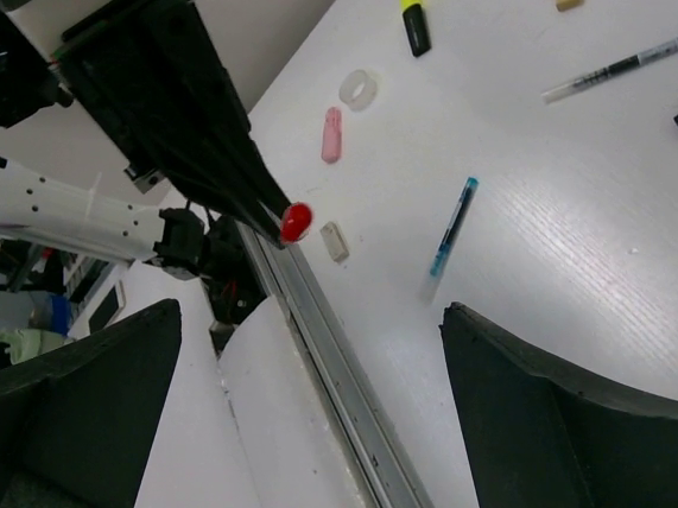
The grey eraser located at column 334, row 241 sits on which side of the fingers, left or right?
right

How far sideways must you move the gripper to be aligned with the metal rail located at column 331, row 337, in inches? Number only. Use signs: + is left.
-0.3

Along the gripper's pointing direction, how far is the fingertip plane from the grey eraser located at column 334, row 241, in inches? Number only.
12.3

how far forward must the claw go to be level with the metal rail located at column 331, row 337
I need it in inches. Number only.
8.0

